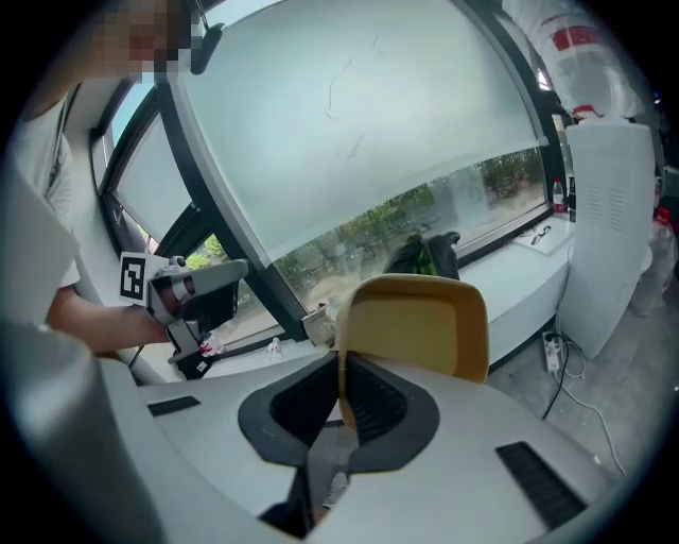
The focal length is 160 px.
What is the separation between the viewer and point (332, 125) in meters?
0.455

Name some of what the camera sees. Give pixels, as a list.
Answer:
- container [418, 323]
- white water dispenser [610, 213]

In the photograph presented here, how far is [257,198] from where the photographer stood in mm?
552

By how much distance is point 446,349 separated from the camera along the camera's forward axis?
0.460ft

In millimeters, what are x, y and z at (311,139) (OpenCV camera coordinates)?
(-110, -474, 474)

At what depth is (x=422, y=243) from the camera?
43.7cm

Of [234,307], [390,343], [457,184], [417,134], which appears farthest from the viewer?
[457,184]

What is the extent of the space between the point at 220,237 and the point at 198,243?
214mm

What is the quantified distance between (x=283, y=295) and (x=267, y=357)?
0.333 metres

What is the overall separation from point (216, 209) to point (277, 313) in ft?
1.497

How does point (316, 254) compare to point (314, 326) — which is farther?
point (316, 254)

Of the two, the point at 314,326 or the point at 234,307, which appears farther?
the point at 314,326

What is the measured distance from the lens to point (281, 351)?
27.20 inches

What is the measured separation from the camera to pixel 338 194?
22.11 inches

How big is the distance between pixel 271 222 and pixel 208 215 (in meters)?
0.237

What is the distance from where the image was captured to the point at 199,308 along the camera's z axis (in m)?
0.176

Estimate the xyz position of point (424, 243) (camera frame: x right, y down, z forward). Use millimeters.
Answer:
(244, -82, 438)

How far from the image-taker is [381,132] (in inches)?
18.31
